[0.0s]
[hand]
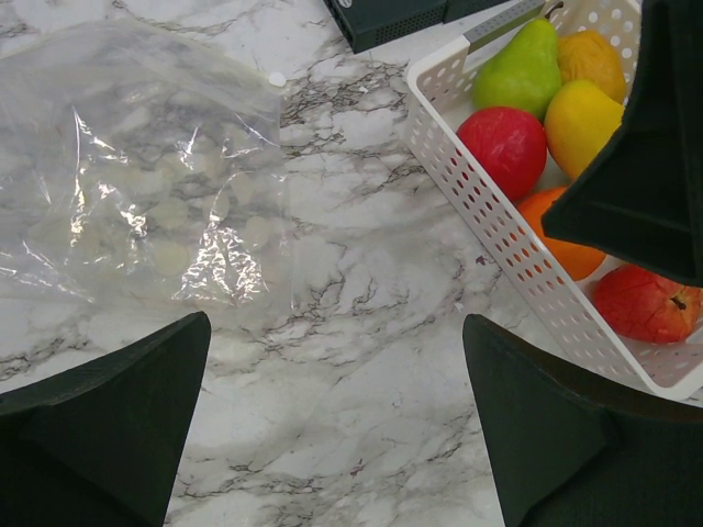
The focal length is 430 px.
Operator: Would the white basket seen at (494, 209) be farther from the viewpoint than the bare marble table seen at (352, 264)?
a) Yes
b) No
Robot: b)
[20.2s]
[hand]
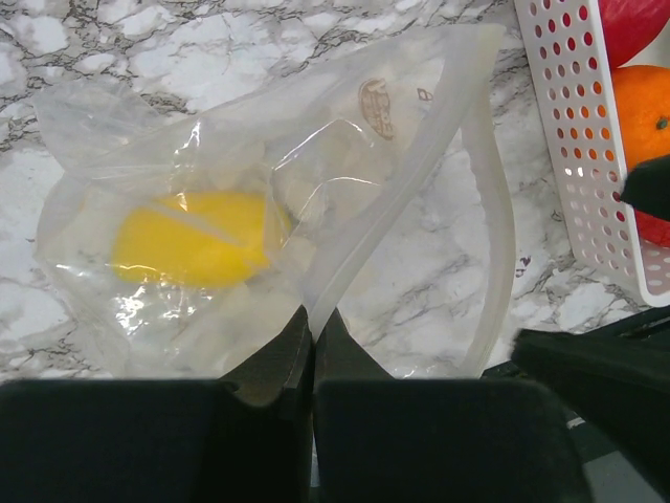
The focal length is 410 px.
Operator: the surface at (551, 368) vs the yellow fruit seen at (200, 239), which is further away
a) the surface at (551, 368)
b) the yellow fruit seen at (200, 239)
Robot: b)
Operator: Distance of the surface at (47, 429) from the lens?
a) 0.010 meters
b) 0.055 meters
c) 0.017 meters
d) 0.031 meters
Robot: d)
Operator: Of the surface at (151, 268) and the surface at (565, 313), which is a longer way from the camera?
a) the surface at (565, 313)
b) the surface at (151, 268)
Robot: a)
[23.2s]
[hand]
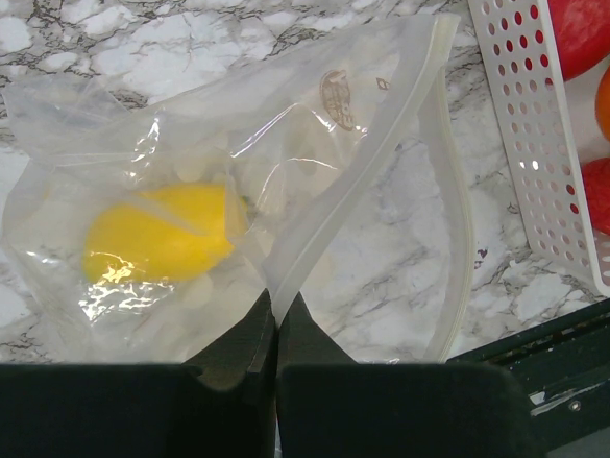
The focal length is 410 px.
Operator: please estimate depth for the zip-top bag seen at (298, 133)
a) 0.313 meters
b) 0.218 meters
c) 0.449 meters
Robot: a)
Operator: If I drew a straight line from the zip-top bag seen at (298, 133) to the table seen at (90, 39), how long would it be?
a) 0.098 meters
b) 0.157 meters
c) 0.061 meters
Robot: b)
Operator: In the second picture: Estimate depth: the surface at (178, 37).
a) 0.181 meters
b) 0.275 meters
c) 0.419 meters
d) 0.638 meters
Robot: b)
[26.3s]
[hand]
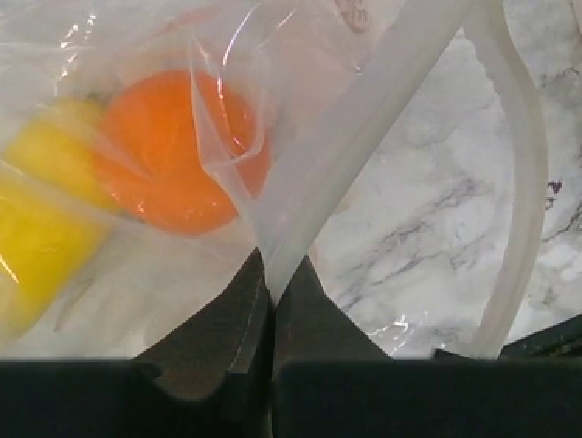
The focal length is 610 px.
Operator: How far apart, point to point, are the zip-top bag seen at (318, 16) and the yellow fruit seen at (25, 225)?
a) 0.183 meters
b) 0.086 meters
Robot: a)
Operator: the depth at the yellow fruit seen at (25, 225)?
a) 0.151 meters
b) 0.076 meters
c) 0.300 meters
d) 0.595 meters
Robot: c)
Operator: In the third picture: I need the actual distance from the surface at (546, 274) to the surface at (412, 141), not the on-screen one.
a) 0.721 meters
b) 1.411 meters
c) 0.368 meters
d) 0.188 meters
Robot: d)
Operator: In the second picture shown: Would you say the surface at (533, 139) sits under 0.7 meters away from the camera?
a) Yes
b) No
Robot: a)
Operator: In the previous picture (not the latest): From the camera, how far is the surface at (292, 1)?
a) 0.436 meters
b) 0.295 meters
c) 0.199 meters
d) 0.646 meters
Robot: b)
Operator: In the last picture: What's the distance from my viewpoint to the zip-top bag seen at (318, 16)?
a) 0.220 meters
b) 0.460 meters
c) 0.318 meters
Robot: c)
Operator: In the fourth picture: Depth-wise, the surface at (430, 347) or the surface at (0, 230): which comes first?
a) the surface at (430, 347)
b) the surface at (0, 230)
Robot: b)
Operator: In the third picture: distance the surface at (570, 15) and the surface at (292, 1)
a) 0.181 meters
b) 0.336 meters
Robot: a)
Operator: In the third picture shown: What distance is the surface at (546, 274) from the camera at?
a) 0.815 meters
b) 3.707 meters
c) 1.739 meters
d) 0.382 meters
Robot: d)
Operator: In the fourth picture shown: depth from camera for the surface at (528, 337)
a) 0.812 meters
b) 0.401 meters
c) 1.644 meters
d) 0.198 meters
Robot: b)
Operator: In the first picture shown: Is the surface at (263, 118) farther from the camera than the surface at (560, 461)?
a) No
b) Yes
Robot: b)
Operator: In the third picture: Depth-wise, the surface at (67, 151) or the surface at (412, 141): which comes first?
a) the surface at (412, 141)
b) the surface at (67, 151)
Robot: b)
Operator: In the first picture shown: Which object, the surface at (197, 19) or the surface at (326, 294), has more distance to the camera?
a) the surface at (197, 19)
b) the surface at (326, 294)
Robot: a)
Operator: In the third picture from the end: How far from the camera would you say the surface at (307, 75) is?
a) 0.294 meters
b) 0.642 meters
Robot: a)
